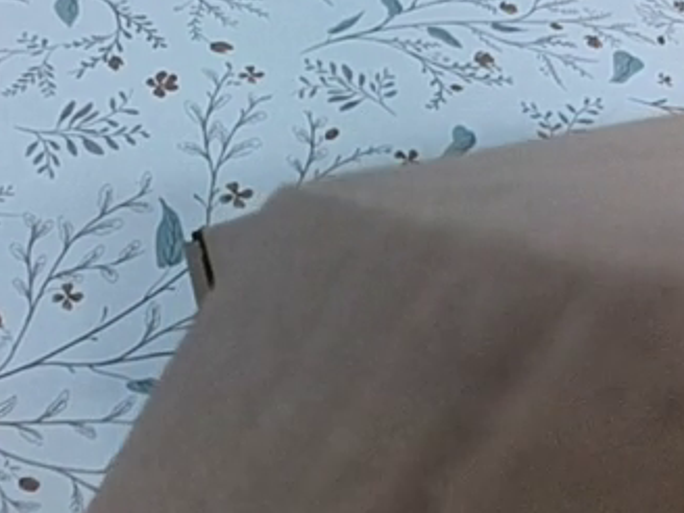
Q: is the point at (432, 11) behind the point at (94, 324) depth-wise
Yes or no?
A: Yes
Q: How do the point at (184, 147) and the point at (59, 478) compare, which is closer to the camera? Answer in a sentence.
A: Between the point at (184, 147) and the point at (59, 478), the one more in the foreground is the point at (59, 478).
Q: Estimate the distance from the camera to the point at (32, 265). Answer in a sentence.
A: In camera coordinates, the point at (32, 265) has a depth of 0.287 meters.
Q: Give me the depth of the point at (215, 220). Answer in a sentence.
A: Looking through the camera, the point at (215, 220) is about 0.308 meters away.
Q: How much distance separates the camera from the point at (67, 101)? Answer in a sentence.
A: Measured from the camera, the point at (67, 101) is 0.334 meters away.
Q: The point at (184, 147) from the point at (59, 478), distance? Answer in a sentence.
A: The straight-line distance between the point at (184, 147) and the point at (59, 478) is 0.161 meters.
